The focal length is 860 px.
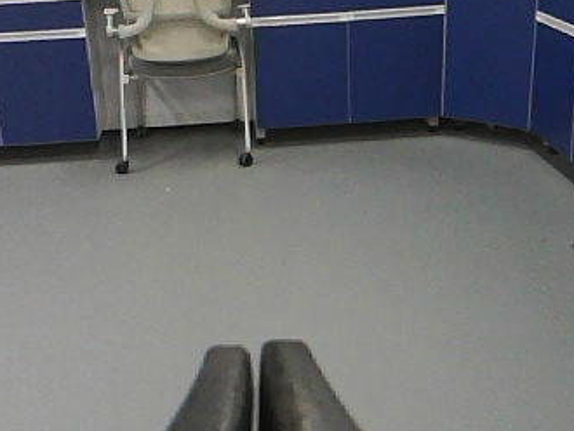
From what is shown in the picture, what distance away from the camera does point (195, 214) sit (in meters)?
2.895

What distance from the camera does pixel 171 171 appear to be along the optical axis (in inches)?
131.67

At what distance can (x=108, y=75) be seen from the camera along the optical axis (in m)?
3.637

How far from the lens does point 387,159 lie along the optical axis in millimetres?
3382

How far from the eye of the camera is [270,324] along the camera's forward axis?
2128 mm

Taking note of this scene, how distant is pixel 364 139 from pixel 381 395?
77.19 inches

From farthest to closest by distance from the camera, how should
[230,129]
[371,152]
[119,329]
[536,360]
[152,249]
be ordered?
[230,129] → [371,152] → [152,249] → [119,329] → [536,360]

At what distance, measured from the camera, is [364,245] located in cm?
261.3

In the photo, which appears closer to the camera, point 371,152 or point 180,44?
point 180,44

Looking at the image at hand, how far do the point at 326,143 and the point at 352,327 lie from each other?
1.564 m

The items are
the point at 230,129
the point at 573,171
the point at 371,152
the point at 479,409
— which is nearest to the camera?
the point at 479,409

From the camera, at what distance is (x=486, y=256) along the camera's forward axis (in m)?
2.520

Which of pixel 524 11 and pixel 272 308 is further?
pixel 524 11

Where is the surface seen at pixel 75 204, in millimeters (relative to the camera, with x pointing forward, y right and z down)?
(3029, -751, -41)

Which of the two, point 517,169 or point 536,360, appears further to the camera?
point 517,169

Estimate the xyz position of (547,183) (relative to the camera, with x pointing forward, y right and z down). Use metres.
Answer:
(3.068, 0.917, -0.115)

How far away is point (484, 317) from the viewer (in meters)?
2.185

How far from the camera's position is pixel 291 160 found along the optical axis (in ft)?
11.164

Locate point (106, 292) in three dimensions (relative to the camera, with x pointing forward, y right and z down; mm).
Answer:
(2379, -500, 215)

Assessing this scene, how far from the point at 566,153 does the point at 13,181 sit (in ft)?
6.756

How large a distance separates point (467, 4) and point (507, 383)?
6.460 ft

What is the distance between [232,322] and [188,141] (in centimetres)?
165.2

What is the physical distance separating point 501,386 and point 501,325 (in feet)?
1.128
